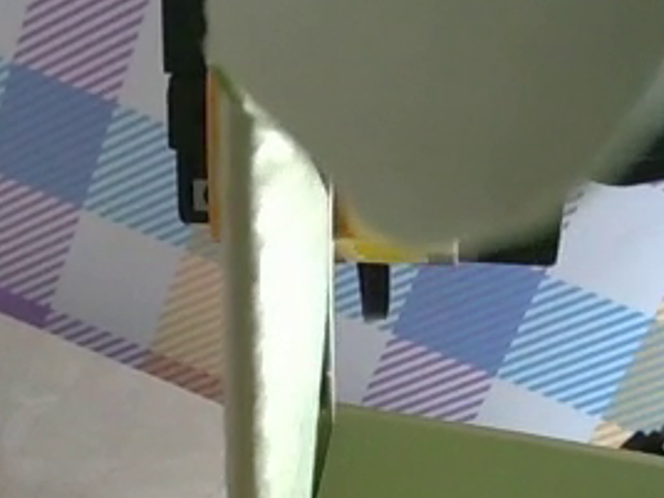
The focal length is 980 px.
- Distance from the surface at [506, 397] to the surface at [112, 204]? Answer in centimetres.
- Best guess: 35 cm.
- What's the distance to the surface at [43, 278] from the camera position? Answer in centimetres.
- 78 cm.
- For the log: distance between the surface at [415, 343] and the surface at [246, 496]? Answer in centimetres.
- About 72 cm apart.
- Please compute the straight-line distance between the surface at [43, 278] and the surface at [33, 147]. Answer in centimetres.
- About 11 cm, straight-line.
- Which of the surface at [65, 43] or the surface at [246, 496] is the shorter distance from the camera?
- That would be the surface at [246, 496].
- is the surface at [33, 147] further away than 60 cm from cam
Write 1 for yes and 0 for no.
- 1
- Is distance camera to the surface at [506, 397] smaller than 30 cm? Write 1 for yes and 0 for no.
- 0
